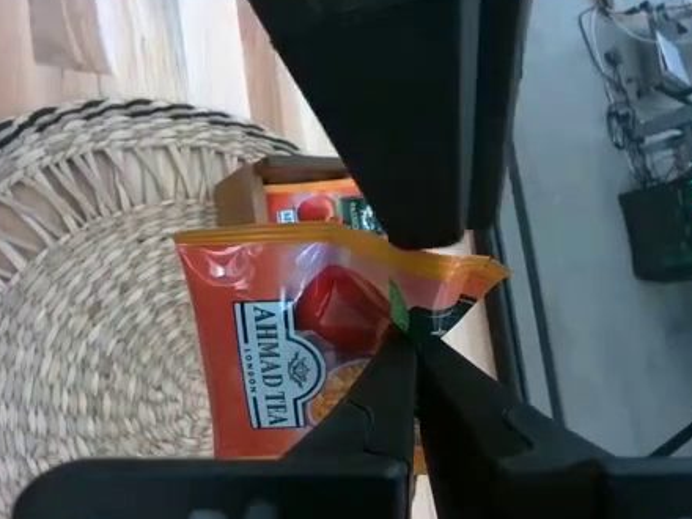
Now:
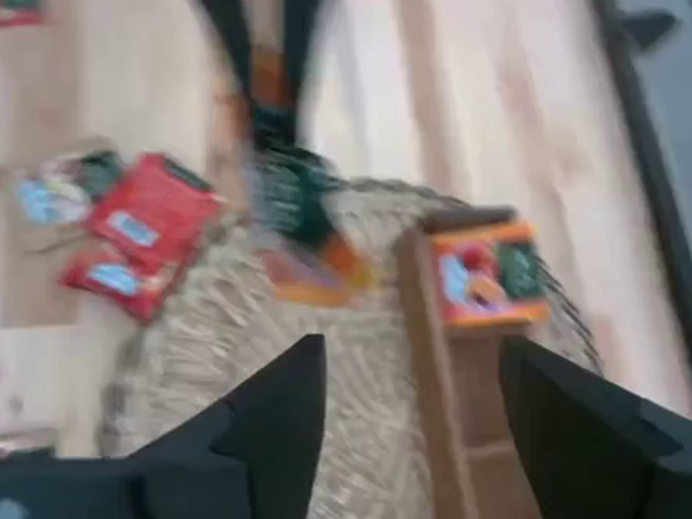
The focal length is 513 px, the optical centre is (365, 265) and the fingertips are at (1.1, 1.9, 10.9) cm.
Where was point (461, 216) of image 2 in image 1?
[297, 164]
